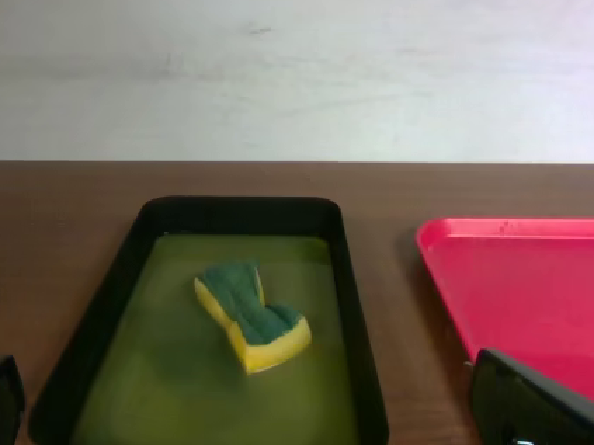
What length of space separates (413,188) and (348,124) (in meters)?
0.117

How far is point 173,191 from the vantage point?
0.540m

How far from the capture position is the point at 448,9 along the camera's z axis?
1.735ft

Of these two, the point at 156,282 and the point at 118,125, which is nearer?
the point at 156,282

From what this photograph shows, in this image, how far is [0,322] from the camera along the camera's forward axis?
34.1 cm

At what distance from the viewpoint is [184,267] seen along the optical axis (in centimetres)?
40.9

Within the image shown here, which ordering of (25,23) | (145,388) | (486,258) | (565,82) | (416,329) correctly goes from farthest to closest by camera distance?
(565,82)
(25,23)
(486,258)
(416,329)
(145,388)

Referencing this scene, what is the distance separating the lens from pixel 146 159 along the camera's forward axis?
0.610 metres

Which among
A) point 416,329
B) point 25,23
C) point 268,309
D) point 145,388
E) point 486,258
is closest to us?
point 145,388

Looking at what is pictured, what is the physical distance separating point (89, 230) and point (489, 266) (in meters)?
0.394

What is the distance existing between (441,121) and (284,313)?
1.269 ft

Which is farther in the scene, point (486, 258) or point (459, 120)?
point (459, 120)

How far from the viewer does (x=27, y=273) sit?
0.397 metres

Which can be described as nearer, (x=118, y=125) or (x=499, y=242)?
(x=499, y=242)

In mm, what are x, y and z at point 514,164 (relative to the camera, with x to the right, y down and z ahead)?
(284, -76, 629)

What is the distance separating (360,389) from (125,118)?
461 millimetres

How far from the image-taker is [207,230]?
0.459 m

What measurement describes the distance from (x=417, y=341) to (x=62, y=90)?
51.4 cm

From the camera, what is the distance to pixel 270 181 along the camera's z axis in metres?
0.569

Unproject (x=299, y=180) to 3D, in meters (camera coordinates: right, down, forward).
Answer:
(0.002, -0.053, 0.576)

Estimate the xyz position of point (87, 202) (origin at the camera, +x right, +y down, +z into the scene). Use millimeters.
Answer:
(-246, -23, 512)

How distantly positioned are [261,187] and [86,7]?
29.7 cm

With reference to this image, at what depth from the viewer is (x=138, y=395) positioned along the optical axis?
28.8 cm
